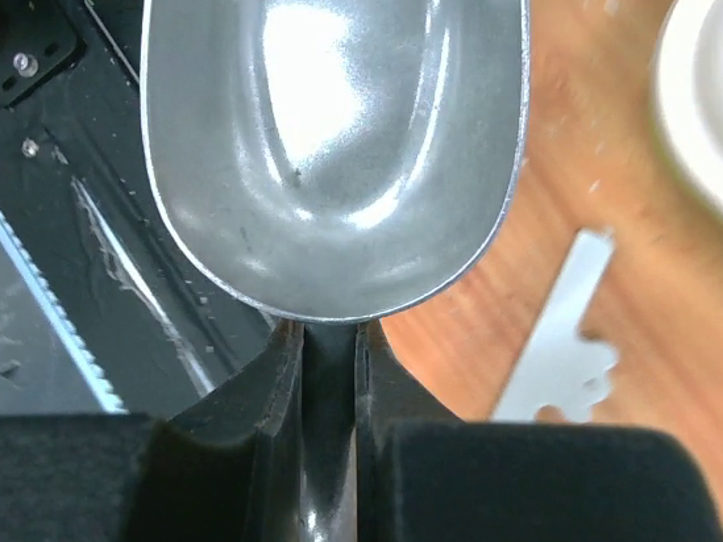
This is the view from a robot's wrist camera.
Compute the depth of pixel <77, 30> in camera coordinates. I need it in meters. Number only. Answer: 0.313
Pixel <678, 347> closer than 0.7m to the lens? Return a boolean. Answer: True
